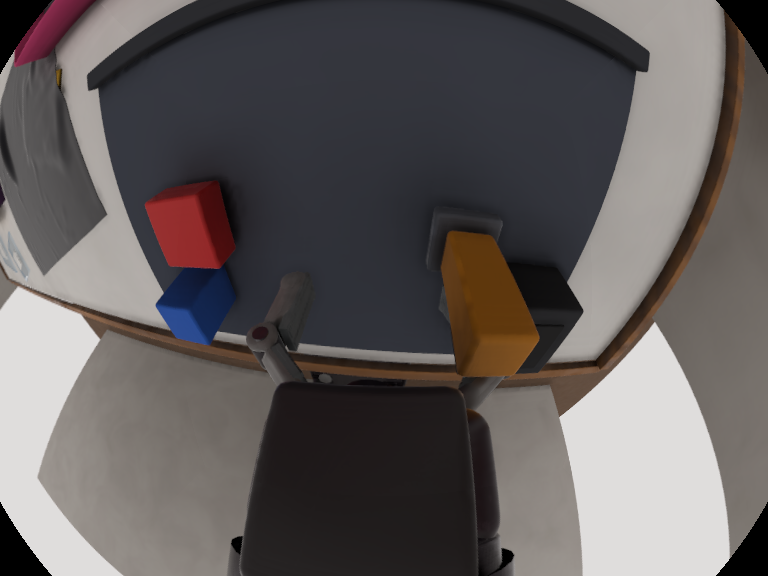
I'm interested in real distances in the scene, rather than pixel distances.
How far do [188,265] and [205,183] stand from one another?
50 millimetres

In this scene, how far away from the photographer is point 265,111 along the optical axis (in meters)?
0.10

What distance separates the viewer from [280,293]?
0.11 m

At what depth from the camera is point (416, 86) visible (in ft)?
0.31

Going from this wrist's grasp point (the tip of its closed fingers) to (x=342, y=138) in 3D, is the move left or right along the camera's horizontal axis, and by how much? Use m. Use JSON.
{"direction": "left", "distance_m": 0.021}

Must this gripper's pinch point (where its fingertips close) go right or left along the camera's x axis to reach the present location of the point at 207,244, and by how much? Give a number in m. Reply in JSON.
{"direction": "left", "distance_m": 0.095}

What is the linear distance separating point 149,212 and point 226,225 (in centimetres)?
5.1

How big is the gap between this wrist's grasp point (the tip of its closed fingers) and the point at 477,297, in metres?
0.06

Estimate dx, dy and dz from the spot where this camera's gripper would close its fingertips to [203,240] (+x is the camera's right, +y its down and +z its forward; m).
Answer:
(-0.096, -0.024, -0.003)

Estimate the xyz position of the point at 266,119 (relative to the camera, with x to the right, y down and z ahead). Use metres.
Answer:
(-0.059, -0.085, 0.106)

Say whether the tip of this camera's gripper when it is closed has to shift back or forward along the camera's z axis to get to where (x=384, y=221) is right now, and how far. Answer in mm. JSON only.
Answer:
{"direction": "forward", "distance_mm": 23}

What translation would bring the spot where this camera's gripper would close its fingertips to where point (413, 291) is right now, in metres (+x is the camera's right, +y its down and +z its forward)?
(0.019, 0.003, 0.056)

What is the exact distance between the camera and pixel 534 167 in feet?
0.38

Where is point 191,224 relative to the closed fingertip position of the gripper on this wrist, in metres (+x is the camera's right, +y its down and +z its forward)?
(-0.101, -0.032, -0.010)

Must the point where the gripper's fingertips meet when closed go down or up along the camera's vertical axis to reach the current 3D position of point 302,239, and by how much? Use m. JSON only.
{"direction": "up", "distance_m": 0.028}

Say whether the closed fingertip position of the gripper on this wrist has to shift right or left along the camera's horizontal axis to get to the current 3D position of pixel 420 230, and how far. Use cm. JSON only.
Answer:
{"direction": "right", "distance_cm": 2.0}

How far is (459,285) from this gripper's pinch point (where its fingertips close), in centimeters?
4.6

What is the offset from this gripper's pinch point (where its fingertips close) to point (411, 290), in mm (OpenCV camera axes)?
(18, 3, 55)

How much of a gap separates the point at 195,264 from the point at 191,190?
1.74 inches

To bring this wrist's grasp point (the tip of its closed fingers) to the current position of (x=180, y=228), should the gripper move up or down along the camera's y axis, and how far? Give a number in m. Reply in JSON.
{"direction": "up", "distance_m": 0.031}
